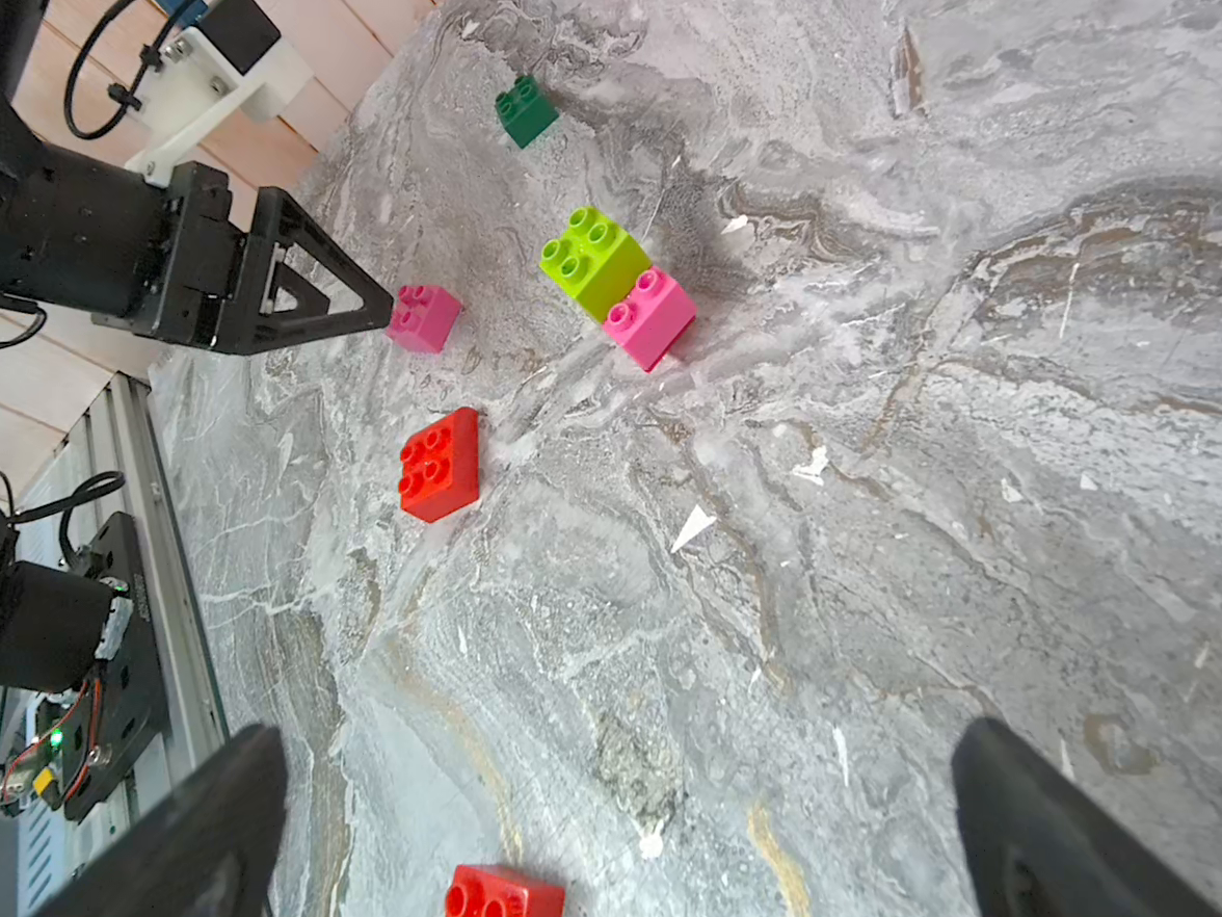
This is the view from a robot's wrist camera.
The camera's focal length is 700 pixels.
### Is the lime green brick at (592, 259) small enough across to fit a 5 centimeters opening? (Y/N)
Y.

### How far away does the pink brick at (655, 311) sit from the point where this was shot? I need it in centimeters. Roughly is fine. Answer in a sentence.
In this image, the depth of the pink brick at (655, 311) is roughly 27 centimeters.

